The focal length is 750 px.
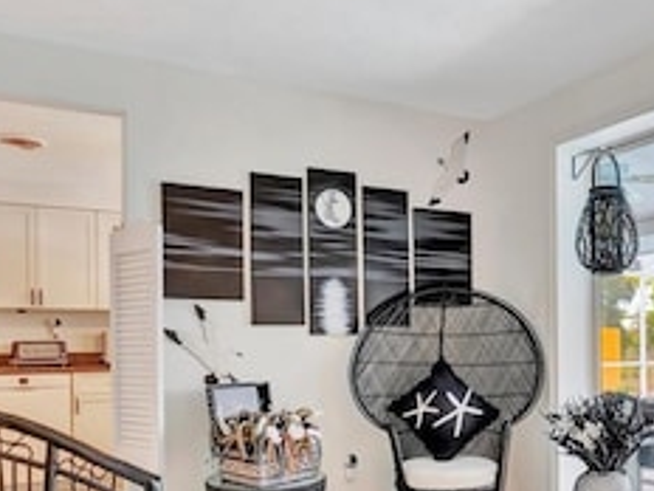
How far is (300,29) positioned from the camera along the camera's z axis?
342cm

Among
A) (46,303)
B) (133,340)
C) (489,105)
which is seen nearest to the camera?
(133,340)

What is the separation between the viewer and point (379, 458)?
406 centimetres

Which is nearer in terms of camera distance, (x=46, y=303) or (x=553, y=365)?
(x=553, y=365)

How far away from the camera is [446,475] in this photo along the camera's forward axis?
139 inches

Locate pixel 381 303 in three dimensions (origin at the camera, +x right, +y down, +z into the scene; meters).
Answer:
(0.33, 0.33, 4.16)

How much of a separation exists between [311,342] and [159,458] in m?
1.00

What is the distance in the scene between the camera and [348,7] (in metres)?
3.18

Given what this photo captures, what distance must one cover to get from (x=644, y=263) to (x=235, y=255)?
2089mm

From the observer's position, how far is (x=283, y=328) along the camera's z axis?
396cm

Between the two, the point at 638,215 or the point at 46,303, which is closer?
the point at 638,215

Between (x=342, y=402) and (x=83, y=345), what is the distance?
11.9 ft

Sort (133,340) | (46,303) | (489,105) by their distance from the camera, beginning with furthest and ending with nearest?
(46,303)
(489,105)
(133,340)

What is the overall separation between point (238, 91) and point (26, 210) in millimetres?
3259

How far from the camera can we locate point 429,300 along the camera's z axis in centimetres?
426

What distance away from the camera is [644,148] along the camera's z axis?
148 inches

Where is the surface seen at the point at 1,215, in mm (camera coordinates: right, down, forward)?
(-2468, -173, 6547)

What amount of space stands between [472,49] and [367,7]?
619mm

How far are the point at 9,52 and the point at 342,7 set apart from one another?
149 centimetres

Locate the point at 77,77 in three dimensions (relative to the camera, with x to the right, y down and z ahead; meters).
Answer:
(-1.07, -0.72, 3.77)

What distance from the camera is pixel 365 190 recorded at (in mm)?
4218

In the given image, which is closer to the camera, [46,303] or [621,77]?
[621,77]

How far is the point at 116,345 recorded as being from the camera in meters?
3.69
